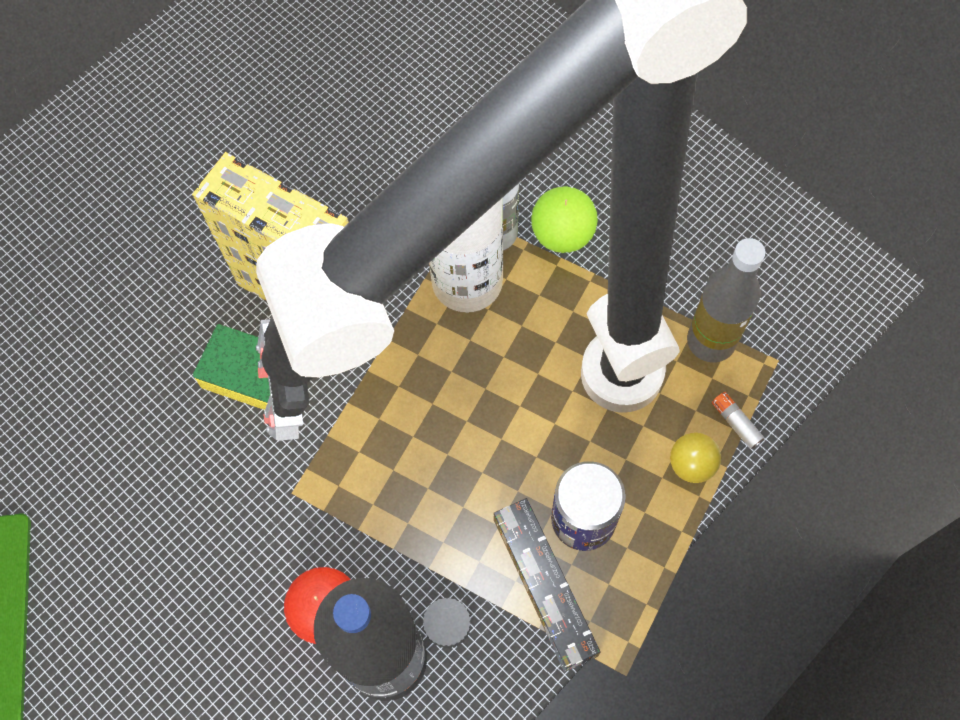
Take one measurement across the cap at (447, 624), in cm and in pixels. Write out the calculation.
Physical size ≈ 5.2 cm
Edges: (447, 598), (447, 647)
Size in the image = 647 - 598 = 49 px
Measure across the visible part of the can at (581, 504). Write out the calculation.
Physical size ≈ 7.2 cm
Edges: (553, 500), (621, 511)
Size in the image = √((621 - 553)² + (511 - 500)²) = 69 px
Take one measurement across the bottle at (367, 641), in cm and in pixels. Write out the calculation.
Physical size ≈ 8.4 cm
Edges: (326, 662), (412, 619)
Size in the image = √((412 - 326)² + (662 - 619)²) = 96 px
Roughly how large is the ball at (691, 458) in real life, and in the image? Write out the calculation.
Physical size ≈ 5.5 cm
Edges: (670, 458), (720, 458)
Size in the image = 720 - 670 = 50 px
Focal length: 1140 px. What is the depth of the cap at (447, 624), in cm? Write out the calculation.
Distance = focal length × physical size / size in the image = 1140 × 5.2 / 49 = 121.0 cm
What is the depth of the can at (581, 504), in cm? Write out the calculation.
Distance = focal length × physical size / size in the image = 1140 × 7.2 / 69 = 119.0 cm
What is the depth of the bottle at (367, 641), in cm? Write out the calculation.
Distance = focal length × physical size / size in the image = 1140 × 8.4 / 96 = 99.8 cm
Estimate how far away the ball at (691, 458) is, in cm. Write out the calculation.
Distance = focal length × physical size / size in the image = 1140 × 5.5 / 50 = 125.4 cm
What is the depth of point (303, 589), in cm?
120.0
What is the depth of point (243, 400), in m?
1.345
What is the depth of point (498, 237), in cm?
126.3
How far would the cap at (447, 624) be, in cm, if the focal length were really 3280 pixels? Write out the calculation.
Distance = focal length × physical size / size in the image = 3280 × 5.2 / 49 = 348.1 cm
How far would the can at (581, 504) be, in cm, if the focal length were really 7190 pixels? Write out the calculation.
Distance = focal length × physical size / size in the image = 7190 × 7.2 / 69 = 750.3 cm
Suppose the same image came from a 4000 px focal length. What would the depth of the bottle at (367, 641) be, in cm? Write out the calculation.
Distance = focal length × physical size / size in the image = 4000 × 8.4 / 96 = 350.0 cm
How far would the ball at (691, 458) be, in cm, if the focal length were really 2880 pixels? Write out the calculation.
Distance = focal length × physical size / size in the image = 2880 × 5.5 / 50 = 316.8 cm
